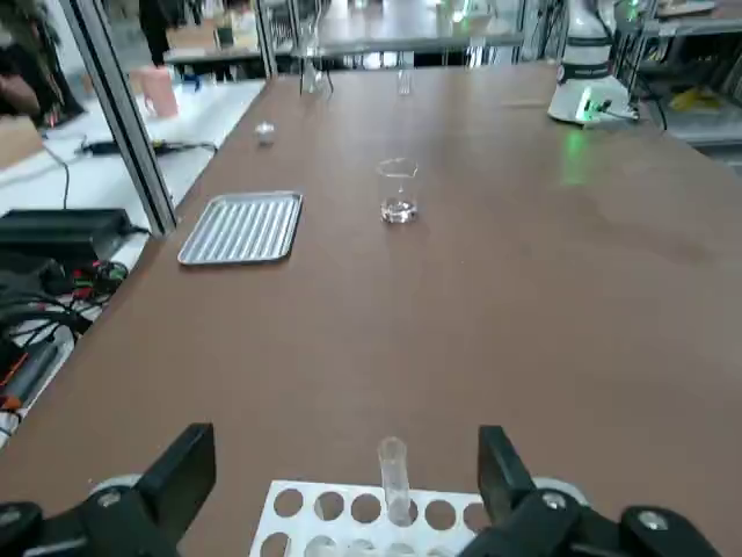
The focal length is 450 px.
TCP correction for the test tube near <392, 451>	right by 0.7 in, down by 2.9 in
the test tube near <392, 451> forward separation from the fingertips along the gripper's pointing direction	5.0 in
